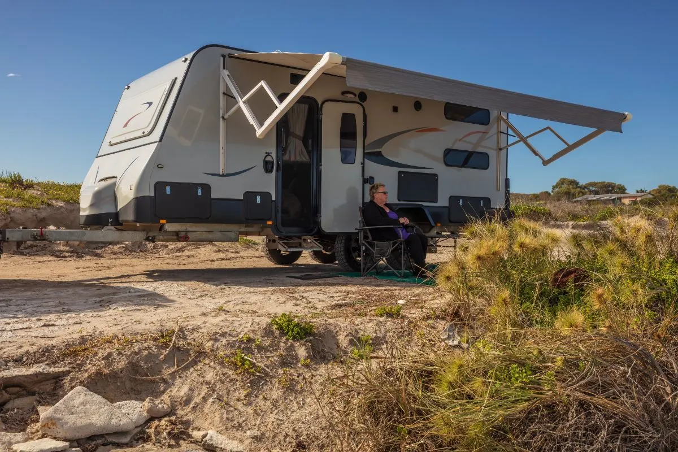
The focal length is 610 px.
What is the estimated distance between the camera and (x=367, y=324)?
179 inches

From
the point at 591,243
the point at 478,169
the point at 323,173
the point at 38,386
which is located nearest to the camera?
the point at 38,386

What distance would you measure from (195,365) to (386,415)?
130cm

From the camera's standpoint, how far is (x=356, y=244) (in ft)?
26.3

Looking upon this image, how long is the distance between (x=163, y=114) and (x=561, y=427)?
5.11m

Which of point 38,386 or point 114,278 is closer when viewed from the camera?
point 38,386

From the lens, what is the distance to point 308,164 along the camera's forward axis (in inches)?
296

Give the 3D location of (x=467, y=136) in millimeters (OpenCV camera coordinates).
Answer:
(1847, -1286, 8828)

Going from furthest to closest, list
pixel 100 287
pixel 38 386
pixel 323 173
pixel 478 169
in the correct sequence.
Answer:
1. pixel 478 169
2. pixel 323 173
3. pixel 100 287
4. pixel 38 386

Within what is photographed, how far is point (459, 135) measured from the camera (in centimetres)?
873

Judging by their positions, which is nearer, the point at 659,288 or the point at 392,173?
the point at 659,288

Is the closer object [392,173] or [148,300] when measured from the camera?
[148,300]

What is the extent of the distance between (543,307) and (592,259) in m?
0.75

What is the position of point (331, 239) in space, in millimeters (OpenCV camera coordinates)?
(-102, 185, 8227)

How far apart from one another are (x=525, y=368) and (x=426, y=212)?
5.01m

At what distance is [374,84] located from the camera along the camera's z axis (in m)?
6.11

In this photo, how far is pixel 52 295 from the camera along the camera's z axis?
5.59 meters

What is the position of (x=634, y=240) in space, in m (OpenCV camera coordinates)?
(2.18, 0.11, 4.53)

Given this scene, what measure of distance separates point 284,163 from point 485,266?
3.46 metres

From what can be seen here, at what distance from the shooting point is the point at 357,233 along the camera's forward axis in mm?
7770

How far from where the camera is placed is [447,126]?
28.3ft

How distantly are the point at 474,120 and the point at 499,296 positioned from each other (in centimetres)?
513

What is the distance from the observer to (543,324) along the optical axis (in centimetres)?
423
